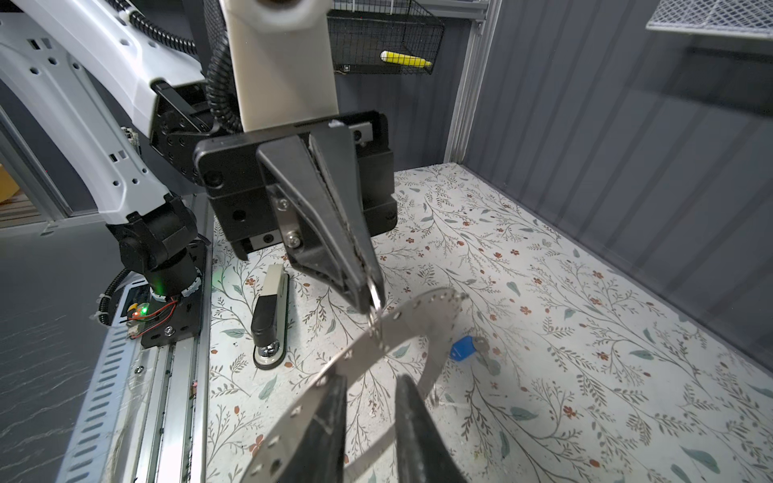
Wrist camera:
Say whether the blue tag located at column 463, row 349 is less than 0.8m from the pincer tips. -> yes
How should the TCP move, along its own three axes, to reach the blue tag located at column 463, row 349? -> right: 0.132m, down: 0.222m and forward: 0.212m
